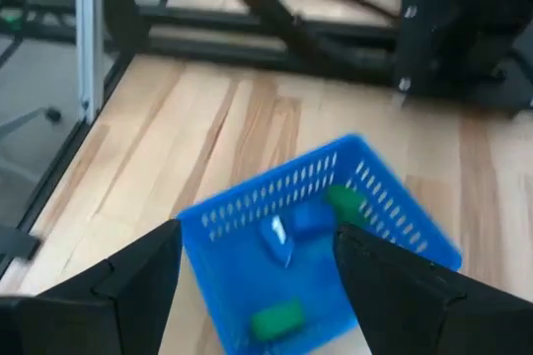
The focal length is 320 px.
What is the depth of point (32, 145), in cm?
138.3
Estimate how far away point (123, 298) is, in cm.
6.2
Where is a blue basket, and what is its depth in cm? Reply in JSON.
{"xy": [244, 282], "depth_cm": 25.4}
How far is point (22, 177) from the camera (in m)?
1.258
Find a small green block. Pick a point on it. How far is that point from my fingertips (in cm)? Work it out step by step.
Where the fingertips would meet: pixel (261, 234), depth: about 10.9 cm
Small green block: pixel (274, 321), depth: about 21.0 cm
Ahead = object depth - fingertip depth = 21.0 - 10.9 = 10.1 cm
Right of the fingertips: about 1.9 cm
Down from the fingertips: about 7.5 cm
Straight-line distance = sqrt(ahead^2 + right^2 + down^2) = sqrt(10.1^2 + 1.9^2 + 7.5^2) = 12.7 cm
